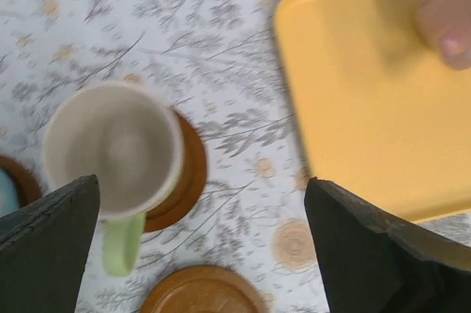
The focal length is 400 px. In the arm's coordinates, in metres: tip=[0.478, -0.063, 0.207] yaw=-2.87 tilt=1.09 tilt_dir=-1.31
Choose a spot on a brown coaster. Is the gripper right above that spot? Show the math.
Brown coaster: at (174, 208)
Where the gripper would land: (201, 210)
Offset right in the picture ~ -0.021 m
Offset up in the picture ~ 0.002 m
Picture right, in the arm's axes = (cos(yaw), sin(yaw)) = (cos(-2.87), sin(-2.87)) = (-0.963, -0.268)
Picture up, in the arm's axes = (-sin(yaw), cos(yaw)) = (0.268, -0.963)
Move = offset right * picture right + offset up * picture up = -0.021 * (-0.963, -0.268) + 0.002 * (0.268, -0.963) = (0.021, 0.004) m
Goal = tip + move = (0.478, -0.063) + (0.021, 0.004) = (0.499, -0.059) m
Distance to move = sqrt(0.021**2 + 0.004**2) = 0.021 m
Lined up (within 0.02 m)? 0.021 >= 0.02, so no
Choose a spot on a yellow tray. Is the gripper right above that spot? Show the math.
Yellow tray: at (442, 141)
Where the gripper would land: (201, 210)
Offset right in the picture ~ 0.209 m
Offset up in the picture ~ 0.059 m
Picture right, in the arm's axes = (cos(yaw), sin(yaw)) = (cos(-2.87), sin(-2.87)) = (-0.963, -0.268)
Picture up, in the arm's axes = (-sin(yaw), cos(yaw)) = (0.268, -0.963)
Move = offset right * picture right + offset up * picture up = 0.209 * (-0.963, -0.268) + 0.059 * (0.268, -0.963) = (-0.185, -0.113) m
Goal = tip + move = (0.478, -0.063) + (-0.185, -0.113) = (0.293, -0.176) m
Distance to move = sqrt((-0.185)**2 + (-0.113)**2) = 0.217 m
Lined up (within 0.02 m)? 0.217 >= 0.02, so no
